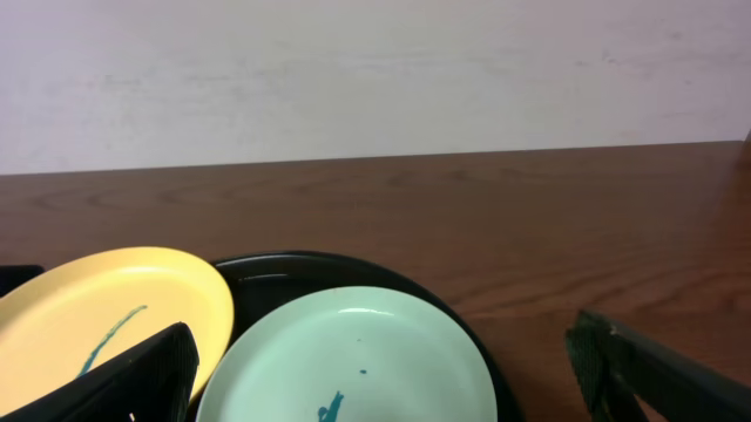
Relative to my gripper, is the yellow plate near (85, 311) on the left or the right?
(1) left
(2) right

1

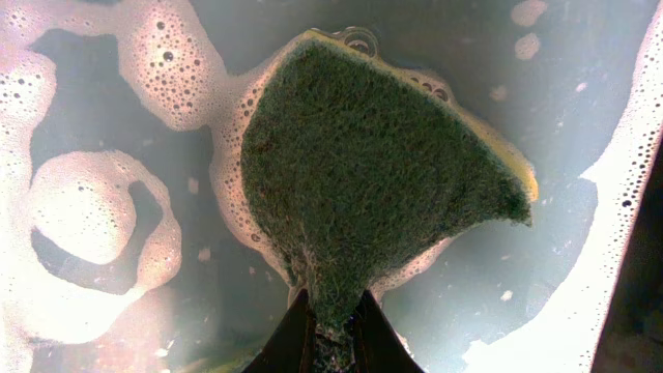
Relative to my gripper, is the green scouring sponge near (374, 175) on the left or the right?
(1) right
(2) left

1

